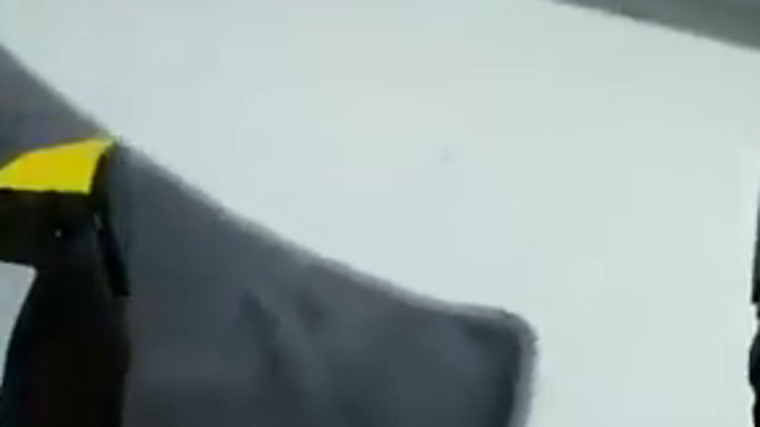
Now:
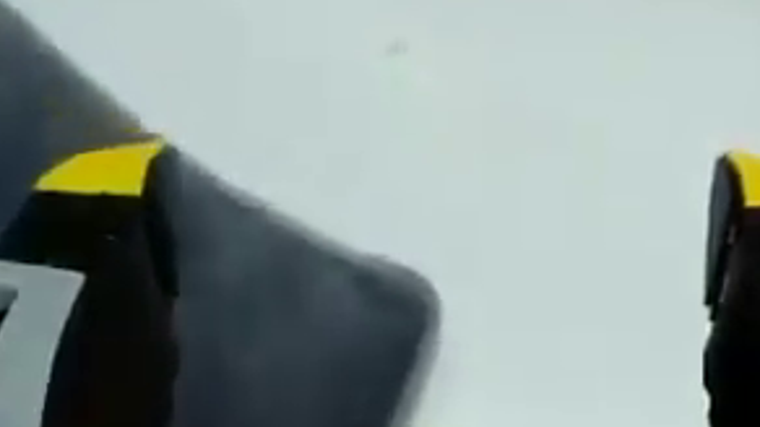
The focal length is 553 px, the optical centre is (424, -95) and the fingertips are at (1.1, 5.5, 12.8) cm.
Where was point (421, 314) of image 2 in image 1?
[517, 354]
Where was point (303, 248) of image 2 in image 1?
[404, 307]
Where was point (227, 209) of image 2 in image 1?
[333, 282]
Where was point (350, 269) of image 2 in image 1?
[448, 320]
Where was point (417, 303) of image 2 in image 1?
[513, 345]
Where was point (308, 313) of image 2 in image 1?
[418, 362]
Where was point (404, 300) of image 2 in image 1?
[502, 344]
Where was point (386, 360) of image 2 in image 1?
[491, 398]
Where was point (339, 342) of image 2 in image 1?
[447, 384]
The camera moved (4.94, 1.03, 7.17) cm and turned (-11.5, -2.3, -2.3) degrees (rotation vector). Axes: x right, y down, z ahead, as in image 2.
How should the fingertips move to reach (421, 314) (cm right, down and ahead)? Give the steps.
Same point in image 1: (517, 354)
Lens distortion: too large to triangulate
Depth by eye ≈ 19.1 cm
Right of the camera ≈ -0.1 cm
Down from the camera ≈ 17.6 cm
From the fingertips = (right, down, depth) - fingertips = (-0.1, 17.6, 19.1) - (1.1, 5.5, 12.8) = (-1.2, 12.1, 6.3) cm
If I closed now, would that point be between the fingertips? no
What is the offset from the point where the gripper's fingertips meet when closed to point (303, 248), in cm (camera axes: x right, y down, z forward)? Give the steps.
Same point in image 1: (404, 307)
Lens distortion: too large to triangulate
Depth by eye ≈ 21.4 cm
Right of the camera ≈ -5.6 cm
Down from the camera ≈ 15.7 cm
From the fingertips = (right, down, depth) - fingertips = (-5.6, 15.7, 21.4) - (1.1, 5.5, 12.8) = (-6.7, 10.2, 8.6) cm
If I closed now, would that point be between the fingertips? no
